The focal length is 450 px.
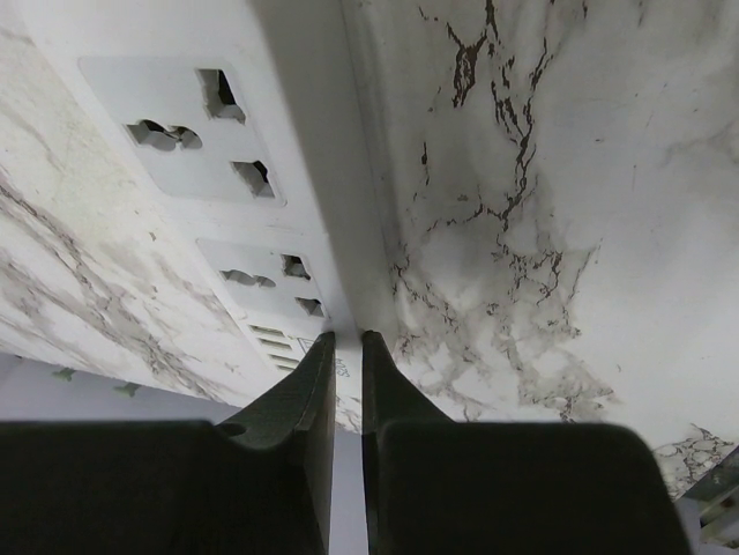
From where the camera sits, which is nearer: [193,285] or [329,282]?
[329,282]

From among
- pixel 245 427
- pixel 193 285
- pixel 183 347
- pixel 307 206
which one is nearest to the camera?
pixel 245 427

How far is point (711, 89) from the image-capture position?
0.279ft

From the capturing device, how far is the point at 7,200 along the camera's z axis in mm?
203

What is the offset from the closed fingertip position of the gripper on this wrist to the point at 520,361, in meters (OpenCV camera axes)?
(0.068, 0.014, 0.039)

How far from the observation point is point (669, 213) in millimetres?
109

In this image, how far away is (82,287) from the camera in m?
0.265

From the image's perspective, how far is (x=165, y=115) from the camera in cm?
8.7

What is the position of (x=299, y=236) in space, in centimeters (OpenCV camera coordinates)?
(-1.8, -1.1, 10.8)

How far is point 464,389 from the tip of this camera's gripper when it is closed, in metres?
0.099

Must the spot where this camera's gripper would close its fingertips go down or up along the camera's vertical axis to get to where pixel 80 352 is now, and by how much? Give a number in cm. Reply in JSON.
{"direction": "down", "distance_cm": 4.2}

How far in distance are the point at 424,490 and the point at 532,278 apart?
0.123 meters

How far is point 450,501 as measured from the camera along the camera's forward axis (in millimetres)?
31

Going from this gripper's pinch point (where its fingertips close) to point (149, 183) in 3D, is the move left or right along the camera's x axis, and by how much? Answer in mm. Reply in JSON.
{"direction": "left", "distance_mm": 46}

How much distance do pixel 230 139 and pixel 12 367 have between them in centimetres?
67.2

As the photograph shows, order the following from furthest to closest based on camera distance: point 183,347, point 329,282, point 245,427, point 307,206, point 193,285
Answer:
1. point 183,347
2. point 193,285
3. point 329,282
4. point 307,206
5. point 245,427

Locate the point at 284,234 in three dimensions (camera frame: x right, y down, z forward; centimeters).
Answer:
(-2.1, -1.2, 10.9)

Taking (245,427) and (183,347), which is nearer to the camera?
(245,427)

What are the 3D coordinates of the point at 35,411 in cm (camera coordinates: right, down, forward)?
(-39.9, 15.1, 52.8)

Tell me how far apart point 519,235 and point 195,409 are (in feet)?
1.412

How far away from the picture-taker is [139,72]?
8.0 centimetres

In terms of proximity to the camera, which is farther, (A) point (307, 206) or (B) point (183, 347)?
(B) point (183, 347)

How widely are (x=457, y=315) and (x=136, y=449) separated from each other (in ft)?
0.487

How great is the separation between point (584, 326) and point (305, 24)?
13.0 cm

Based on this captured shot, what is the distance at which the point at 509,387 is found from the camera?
8.28 inches

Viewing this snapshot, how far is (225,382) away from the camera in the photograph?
0.338 meters

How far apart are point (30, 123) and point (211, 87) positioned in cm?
11.5
